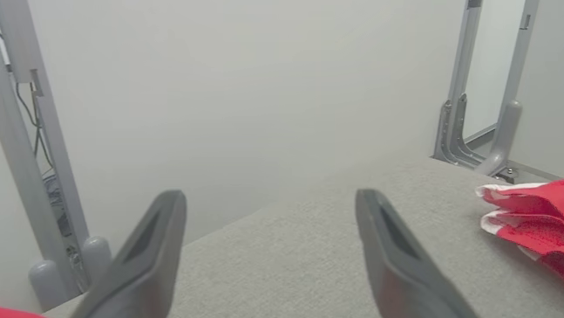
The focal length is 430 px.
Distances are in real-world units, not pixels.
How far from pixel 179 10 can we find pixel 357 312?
0.472 metres

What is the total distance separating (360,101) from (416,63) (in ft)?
0.657

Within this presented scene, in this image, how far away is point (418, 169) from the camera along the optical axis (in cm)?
58.3

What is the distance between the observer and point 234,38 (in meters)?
0.682

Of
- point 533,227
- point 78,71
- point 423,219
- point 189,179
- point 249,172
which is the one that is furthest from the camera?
point 249,172

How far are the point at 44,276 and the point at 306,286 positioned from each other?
43.2 centimetres

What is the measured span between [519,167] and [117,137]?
1.014 meters

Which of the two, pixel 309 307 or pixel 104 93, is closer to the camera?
pixel 309 307

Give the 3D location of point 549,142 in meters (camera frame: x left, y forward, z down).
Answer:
(-0.659, 1.058, -0.039)

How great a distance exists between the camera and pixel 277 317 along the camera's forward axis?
34.2cm

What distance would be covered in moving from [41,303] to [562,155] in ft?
3.723

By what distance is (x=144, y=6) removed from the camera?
0.574 meters

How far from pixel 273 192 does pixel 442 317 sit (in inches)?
31.68

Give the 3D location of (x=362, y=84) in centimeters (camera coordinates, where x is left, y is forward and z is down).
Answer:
(-17.2, 92.5, -16.0)

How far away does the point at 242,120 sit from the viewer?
29.71 inches

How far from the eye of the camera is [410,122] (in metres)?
1.100

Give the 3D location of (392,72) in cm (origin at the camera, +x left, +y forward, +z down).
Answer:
(-25.2, 98.1, -19.6)

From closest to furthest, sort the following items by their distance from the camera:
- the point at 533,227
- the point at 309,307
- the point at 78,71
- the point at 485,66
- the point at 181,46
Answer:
the point at 309,307 → the point at 533,227 → the point at 78,71 → the point at 181,46 → the point at 485,66

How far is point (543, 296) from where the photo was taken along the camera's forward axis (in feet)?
1.187

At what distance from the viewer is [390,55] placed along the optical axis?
3.125 feet

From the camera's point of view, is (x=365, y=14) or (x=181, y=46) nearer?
(x=181, y=46)

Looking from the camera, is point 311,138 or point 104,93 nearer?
point 104,93

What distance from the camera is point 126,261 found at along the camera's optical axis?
0.087 metres
